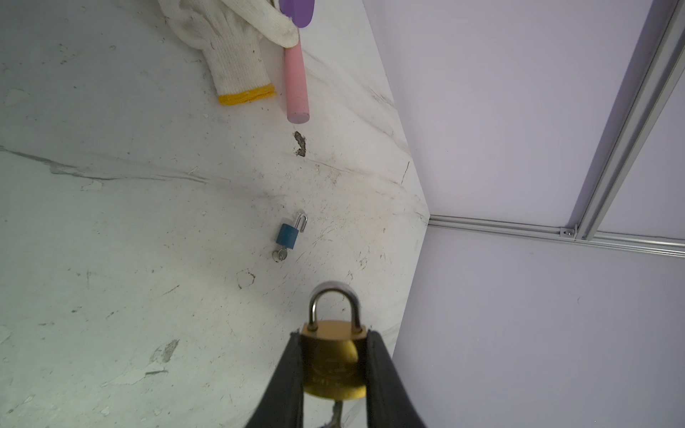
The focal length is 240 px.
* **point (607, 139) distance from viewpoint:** 44.1cm.
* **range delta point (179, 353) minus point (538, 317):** -39.1cm.
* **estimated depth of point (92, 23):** 16.0cm.
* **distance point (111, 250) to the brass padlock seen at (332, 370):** 19.4cm.
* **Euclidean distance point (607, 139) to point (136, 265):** 72.0cm.
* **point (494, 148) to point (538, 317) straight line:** 42.0cm.
